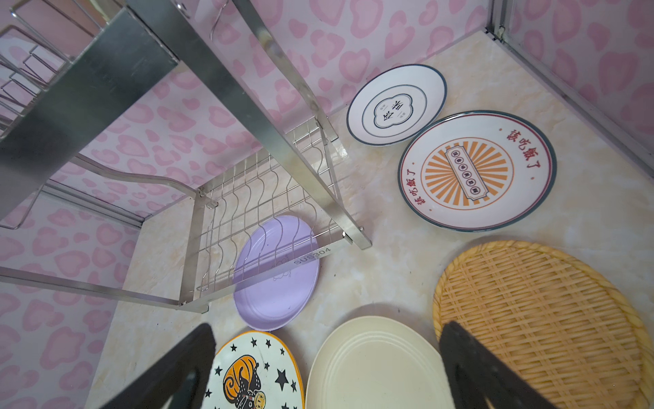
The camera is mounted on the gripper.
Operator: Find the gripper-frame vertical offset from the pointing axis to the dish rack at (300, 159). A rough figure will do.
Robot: The dish rack at (300, 159) is 35 millimeters up.
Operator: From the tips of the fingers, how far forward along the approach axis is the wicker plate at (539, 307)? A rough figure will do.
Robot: Around 114 millimeters forward.
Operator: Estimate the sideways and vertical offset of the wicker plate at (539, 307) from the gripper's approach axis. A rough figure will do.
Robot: It's 240 millimeters to the right and 121 millimeters down.
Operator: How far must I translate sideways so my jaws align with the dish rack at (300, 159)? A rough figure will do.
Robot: Roughly 17 millimeters to the left.
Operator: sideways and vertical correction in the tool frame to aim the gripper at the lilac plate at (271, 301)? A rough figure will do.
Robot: Aligning the claw with the lilac plate at (271, 301) in the gripper's frame takes 97 millimeters to the left and 256 millimeters down.
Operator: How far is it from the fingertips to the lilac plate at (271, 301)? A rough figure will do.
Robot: 368 millimeters in a straight line.
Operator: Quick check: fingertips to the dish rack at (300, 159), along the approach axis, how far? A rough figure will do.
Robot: 120 millimeters or so.
